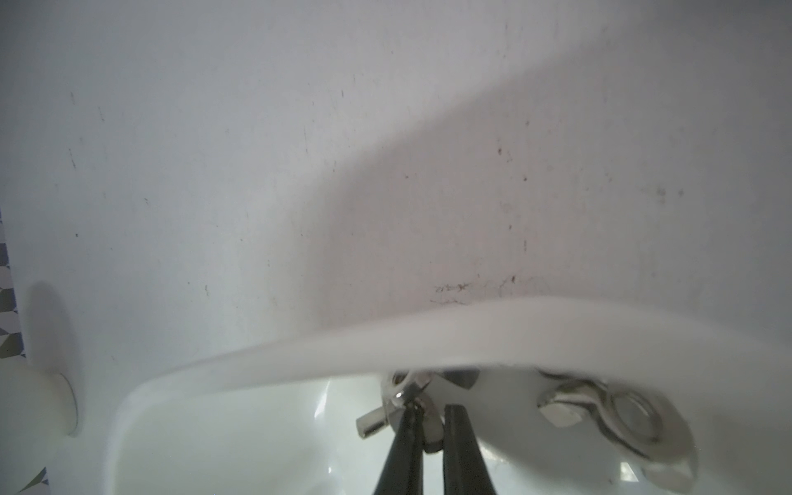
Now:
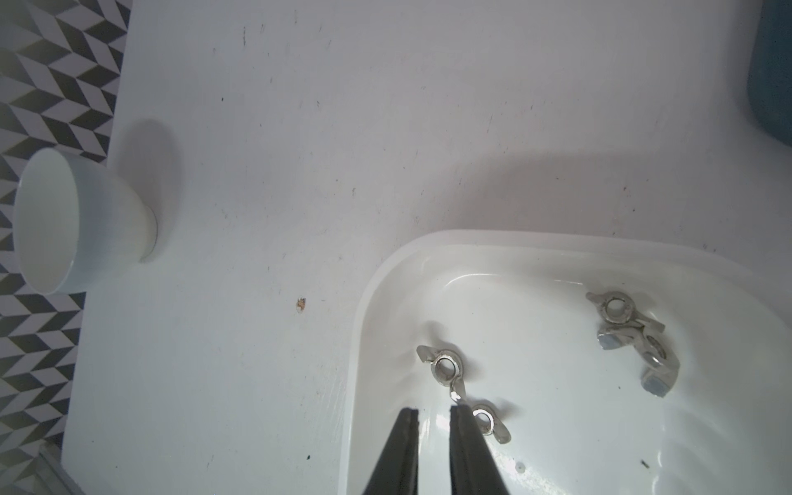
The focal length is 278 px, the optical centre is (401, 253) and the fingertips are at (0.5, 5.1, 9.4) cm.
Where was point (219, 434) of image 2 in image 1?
out of view
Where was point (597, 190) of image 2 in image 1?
[469, 168]
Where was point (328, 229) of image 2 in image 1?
[199, 346]
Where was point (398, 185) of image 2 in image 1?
[243, 264]
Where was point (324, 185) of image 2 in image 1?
[179, 293]
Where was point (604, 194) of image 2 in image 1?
[480, 170]
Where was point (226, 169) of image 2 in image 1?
[102, 309]
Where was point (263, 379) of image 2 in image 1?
out of view
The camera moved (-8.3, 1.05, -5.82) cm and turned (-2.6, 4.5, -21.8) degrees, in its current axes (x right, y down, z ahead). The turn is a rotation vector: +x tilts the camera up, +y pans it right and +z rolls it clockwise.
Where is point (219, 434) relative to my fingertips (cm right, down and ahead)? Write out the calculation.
Same point in image 1: out of view, so can't triangulate
Estimated depth ~ 25.0 cm
Right of the camera ~ -16.6 cm
Down from the camera ~ 15.3 cm
Offset = (right, down, depth) - fingertips = (-16.6, 15.3, 25.0) - (0.5, 5.1, 9.4) = (-17.1, 10.2, 15.6) cm
Would closing now pinch that exact spot? no
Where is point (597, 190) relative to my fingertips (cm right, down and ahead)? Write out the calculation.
Same point in image 1: (469, 168)
Lens distortion: small
Without the rotation = (469, 168) rotated by (2.6, -4.5, 21.8) degrees = (476, 183)
Parallax in x = 476 - 597 = -121 px
Pixels from centre = 476 - 401 = 75 px
Depth = (focal length * move right - pixels from centre * move ahead) / parallax = (278 * (-8.3) - 75 * (-5.82)) / (-121) = (-2307.4 - (-436.5)) / (-121) = -1870.9 / (-121) = 15.5 cm
Right of the camera ~ 10.9 cm
Down from the camera ~ -3.3 cm
Offset = (right, down, depth) - fingertips = (10.9, -3.3, 15.5) - (0.5, 5.1, 9.4) = (10.4, -8.4, 6.1) cm
Would closing now pinch that exact spot? no
